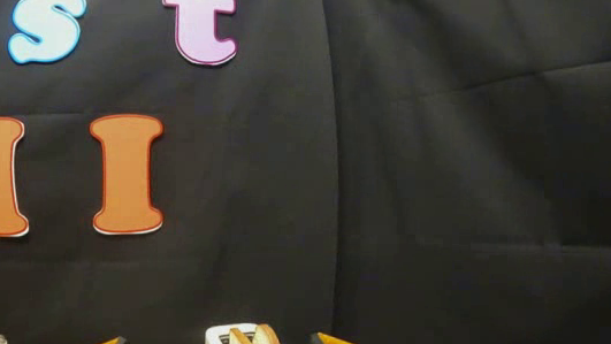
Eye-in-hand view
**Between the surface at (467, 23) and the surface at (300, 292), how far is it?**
Around 89 cm.

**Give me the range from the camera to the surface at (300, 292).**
It's 96 cm away.

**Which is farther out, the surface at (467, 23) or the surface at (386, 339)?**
The surface at (386, 339), it's more distant.

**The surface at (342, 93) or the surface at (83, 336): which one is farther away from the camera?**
The surface at (342, 93) is further.

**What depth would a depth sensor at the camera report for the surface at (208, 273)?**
Approximately 85 cm.

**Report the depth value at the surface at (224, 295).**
About 87 cm from the camera.

